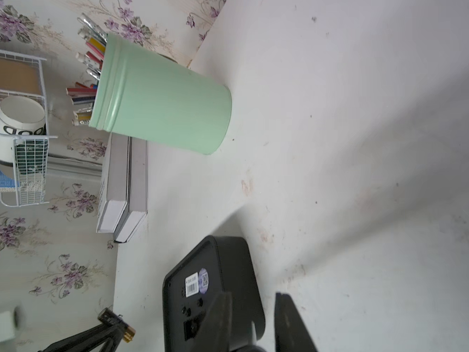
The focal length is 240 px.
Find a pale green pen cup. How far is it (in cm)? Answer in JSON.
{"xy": [158, 102], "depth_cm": 27.8}
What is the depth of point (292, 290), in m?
0.205
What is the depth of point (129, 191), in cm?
57.5
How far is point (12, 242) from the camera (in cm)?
64.9
